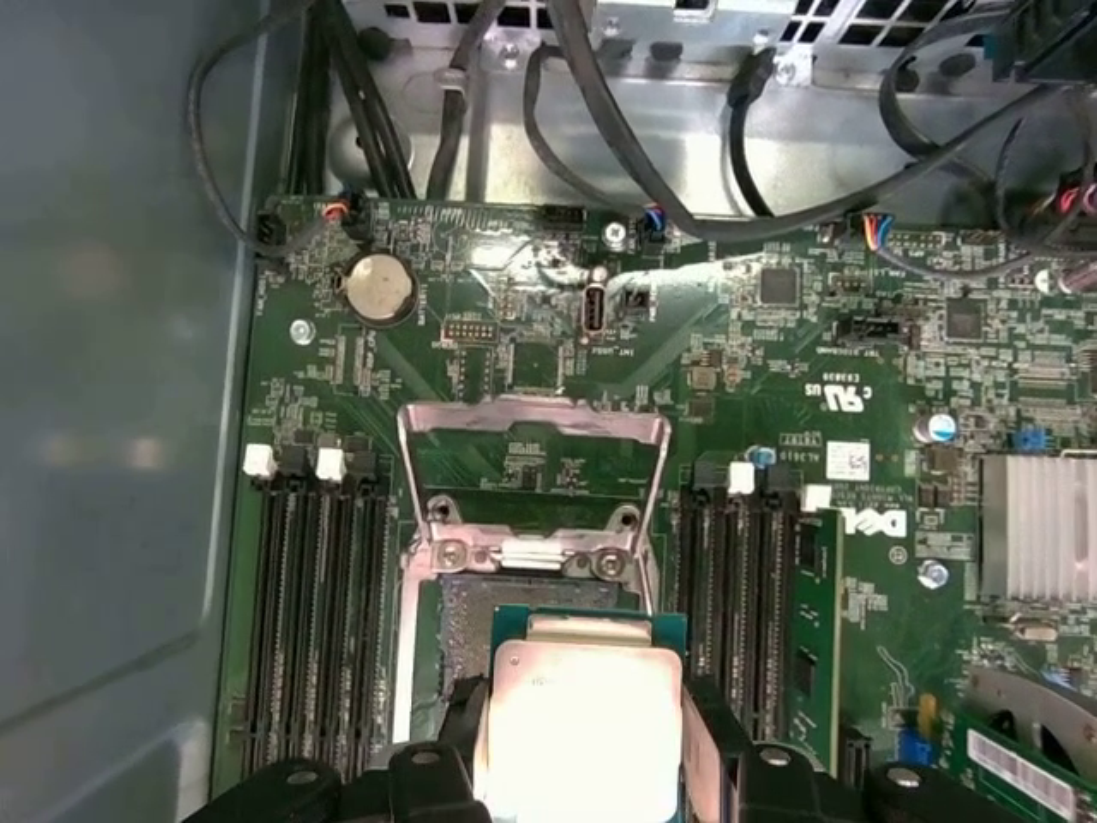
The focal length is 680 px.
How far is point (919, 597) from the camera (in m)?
0.202
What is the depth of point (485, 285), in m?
0.211
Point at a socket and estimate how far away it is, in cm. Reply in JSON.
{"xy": [449, 626], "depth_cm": 19.8}
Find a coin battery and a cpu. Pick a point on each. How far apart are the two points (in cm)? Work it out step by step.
Coin battery: pixel (383, 288), depth ≈ 20.4 cm
Cpu: pixel (573, 720), depth ≈ 14.8 cm
Difference in the image plane ≈ 11.8 cm
Depth difference = 20.4 − 14.8 = 5.6 cm
Distance = √(difference in the image plane² + depth difference²) = √(11.8² + 5.6²) = 13.1 cm
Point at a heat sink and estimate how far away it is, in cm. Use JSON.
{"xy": [1037, 523], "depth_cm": 19.5}
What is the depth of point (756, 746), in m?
0.109
